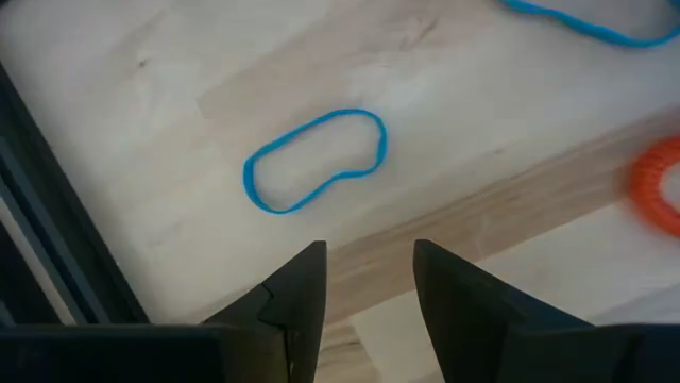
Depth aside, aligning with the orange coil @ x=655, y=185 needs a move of twelve centimetres right and one centimetre up.
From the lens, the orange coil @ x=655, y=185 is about fourteen centimetres away.
